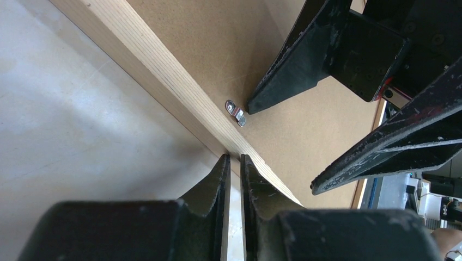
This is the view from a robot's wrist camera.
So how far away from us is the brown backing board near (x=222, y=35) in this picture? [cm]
14.6

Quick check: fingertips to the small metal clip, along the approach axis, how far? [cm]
3.0

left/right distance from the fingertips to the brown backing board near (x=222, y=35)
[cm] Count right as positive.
-0.8

